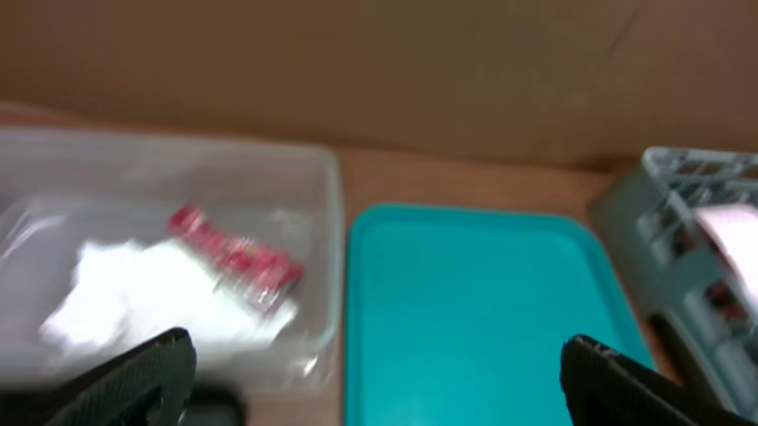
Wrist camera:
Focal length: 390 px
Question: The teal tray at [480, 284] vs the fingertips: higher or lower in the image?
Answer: Higher

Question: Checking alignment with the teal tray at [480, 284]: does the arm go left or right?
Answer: Right

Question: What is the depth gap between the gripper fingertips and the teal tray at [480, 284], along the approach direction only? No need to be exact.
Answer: 27 centimeters

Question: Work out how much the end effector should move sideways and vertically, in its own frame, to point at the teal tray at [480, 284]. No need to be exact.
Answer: Right by 11 centimeters, down by 18 centimeters

